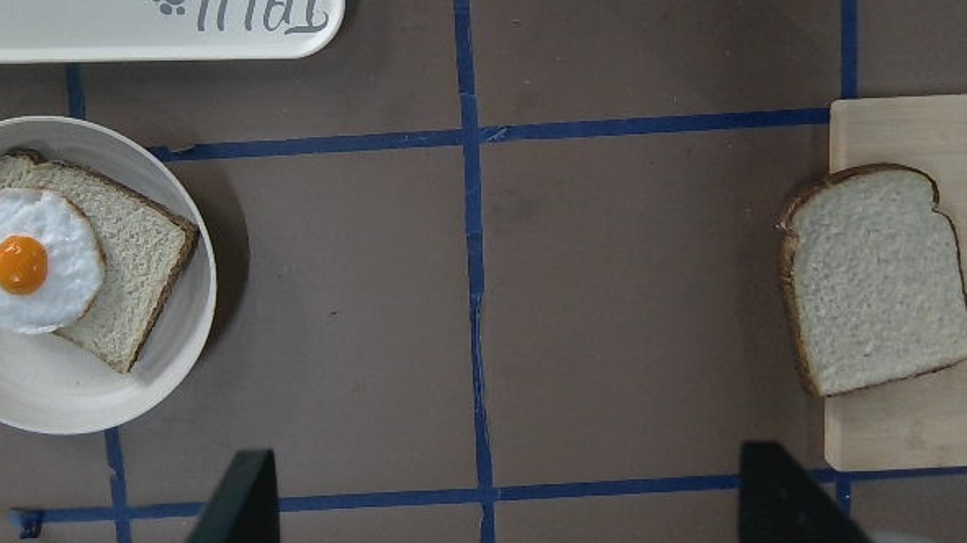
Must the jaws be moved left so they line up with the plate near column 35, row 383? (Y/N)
Y
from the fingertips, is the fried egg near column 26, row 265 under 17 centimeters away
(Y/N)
N
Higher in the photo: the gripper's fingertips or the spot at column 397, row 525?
the gripper's fingertips
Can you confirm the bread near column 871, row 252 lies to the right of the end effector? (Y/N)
Y
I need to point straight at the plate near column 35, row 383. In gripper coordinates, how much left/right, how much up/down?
left 27.7 centimeters, then down 10.4 centimeters
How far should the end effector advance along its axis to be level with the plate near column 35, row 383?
~31.7 centimeters
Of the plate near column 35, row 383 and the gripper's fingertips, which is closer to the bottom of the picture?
the gripper's fingertips
